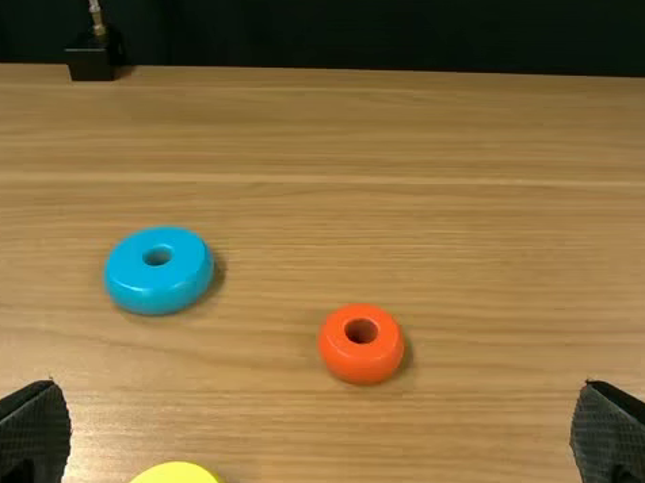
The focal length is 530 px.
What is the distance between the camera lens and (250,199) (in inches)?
15.44

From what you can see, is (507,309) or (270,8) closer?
(507,309)

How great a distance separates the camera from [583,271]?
341 millimetres

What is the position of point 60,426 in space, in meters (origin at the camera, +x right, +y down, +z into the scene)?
(-0.047, 0.033, 0.094)

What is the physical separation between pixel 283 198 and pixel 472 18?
42.3 cm

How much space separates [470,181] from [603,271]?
0.12 meters

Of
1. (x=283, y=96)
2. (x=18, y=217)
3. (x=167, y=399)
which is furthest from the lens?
(x=283, y=96)

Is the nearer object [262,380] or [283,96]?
[262,380]

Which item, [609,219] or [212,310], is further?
[609,219]

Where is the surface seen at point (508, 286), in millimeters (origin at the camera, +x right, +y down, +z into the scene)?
(116, 28, 329)

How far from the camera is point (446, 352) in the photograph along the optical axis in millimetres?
287

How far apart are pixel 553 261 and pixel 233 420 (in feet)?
0.75

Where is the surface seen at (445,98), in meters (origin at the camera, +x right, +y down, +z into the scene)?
(0.127, -0.150, 0.541)

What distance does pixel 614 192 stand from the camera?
16.34 inches

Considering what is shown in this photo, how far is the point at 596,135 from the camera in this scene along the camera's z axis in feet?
1.60

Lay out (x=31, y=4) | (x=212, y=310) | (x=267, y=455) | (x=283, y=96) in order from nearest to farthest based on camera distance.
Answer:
1. (x=267, y=455)
2. (x=212, y=310)
3. (x=283, y=96)
4. (x=31, y=4)

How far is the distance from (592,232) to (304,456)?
263 millimetres

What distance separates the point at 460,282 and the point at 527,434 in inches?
4.09

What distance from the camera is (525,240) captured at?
0.36 m

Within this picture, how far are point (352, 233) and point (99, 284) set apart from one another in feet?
0.54

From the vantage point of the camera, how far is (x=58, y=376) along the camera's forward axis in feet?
0.88

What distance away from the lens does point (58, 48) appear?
2.260 feet

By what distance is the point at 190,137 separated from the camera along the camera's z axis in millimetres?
463
